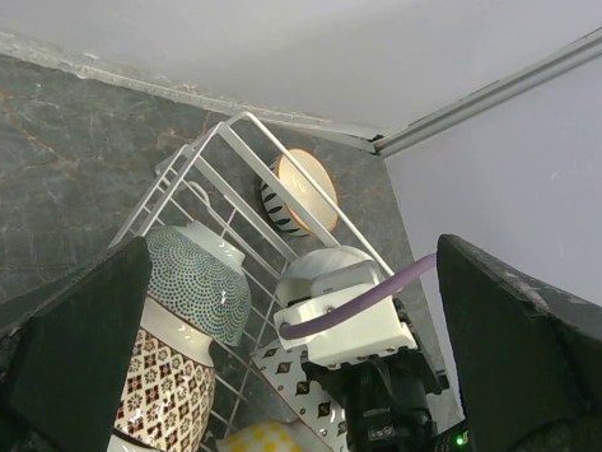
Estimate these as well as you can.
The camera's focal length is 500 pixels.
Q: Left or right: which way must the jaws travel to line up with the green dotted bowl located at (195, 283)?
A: Left
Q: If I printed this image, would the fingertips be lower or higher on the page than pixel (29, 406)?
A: Higher
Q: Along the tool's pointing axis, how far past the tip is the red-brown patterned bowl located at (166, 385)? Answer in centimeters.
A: Approximately 0.9 centimeters
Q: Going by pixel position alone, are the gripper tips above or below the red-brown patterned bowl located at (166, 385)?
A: Above
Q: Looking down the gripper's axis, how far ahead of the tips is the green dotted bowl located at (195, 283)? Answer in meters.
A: Approximately 0.077 meters
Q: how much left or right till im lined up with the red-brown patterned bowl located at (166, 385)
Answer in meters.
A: Left: 0.072 meters
